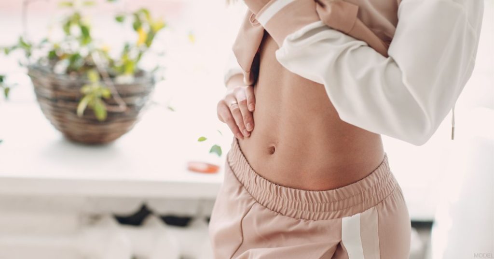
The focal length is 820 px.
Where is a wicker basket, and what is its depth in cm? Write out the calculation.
Location: (88, 125)
Endpoints: (36, 97), (139, 113)
Span in pixels = sqrt((139 - 36)^2 + (113 - 97)^2) = 104 px
True span: about 24.1 cm
Depth = focal length * true span / span in pixels = 820 * 24.1 / 104 = 190.0 cm
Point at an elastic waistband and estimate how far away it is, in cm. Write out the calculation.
Location: (312, 198)
Endpoints: (240, 182), (384, 198)
Span in pixels = sqrt((384 - 240)^2 + (198 - 182)^2) = 145 px
True span: about 23.8 cm
Depth = focal length * true span / span in pixels = 820 * 23.8 / 145 = 134.6 cm
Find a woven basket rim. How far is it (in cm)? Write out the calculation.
Location: (84, 80)
Endpoints: (28, 71), (153, 81)
Span in pixels = sqrt((153 - 28)^2 + (81 - 71)^2) = 125 px
True span: about 28.9 cm
Depth = focal length * true span / span in pixels = 820 * 28.9 / 125 = 189.6 cm
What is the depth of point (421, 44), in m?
1.17
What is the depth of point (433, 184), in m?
2.01
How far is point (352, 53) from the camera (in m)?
1.20
